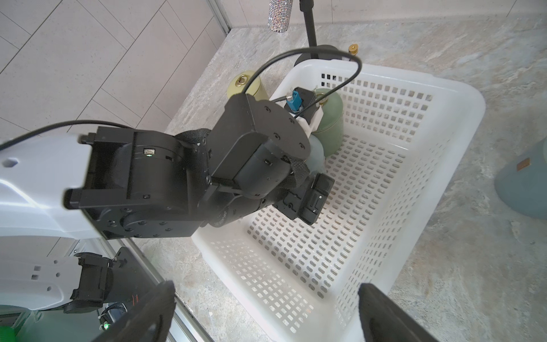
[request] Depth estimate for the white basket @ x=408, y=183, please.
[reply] Approximately 0.273 m
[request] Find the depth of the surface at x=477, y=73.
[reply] Approximately 0.325 m
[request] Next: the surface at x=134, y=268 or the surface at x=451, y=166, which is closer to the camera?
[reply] The surface at x=451, y=166
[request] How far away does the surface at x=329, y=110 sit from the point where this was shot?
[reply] Approximately 0.295 m
